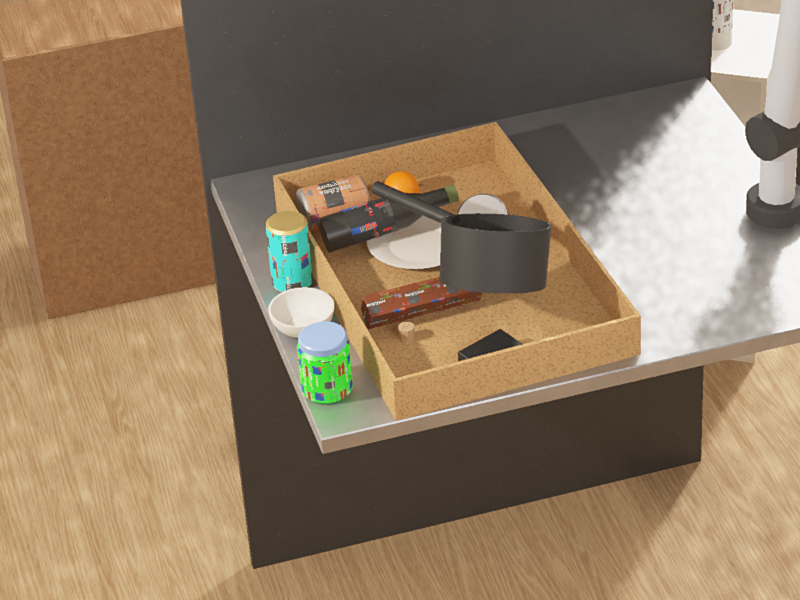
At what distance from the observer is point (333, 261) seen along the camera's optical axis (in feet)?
12.802

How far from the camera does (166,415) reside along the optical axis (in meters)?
5.063

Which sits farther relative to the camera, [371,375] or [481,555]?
[481,555]

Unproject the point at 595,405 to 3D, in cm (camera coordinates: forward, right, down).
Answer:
(468.0, 38.3, 20.7)

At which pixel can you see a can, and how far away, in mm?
[289,251], 3788 mm

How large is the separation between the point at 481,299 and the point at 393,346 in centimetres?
17.9

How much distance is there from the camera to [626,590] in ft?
14.962

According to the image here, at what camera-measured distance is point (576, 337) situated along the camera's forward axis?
3600 mm

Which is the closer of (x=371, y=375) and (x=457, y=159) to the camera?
(x=371, y=375)

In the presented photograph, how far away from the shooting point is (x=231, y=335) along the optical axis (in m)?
4.326

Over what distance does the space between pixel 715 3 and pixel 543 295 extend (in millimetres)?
1144

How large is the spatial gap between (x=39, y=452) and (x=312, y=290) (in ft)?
4.581

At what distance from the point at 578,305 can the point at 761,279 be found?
0.980 feet

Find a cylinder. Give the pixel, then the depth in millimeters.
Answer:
(406, 332), 3701 millimeters

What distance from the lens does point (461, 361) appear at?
11.664 feet

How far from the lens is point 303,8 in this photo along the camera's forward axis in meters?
3.983

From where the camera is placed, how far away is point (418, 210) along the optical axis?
375.7 centimetres

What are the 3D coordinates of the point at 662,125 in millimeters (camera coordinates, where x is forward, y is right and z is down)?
(4180, 460, -306)

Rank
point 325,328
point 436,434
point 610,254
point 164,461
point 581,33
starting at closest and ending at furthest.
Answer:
point 325,328 < point 610,254 < point 581,33 < point 436,434 < point 164,461
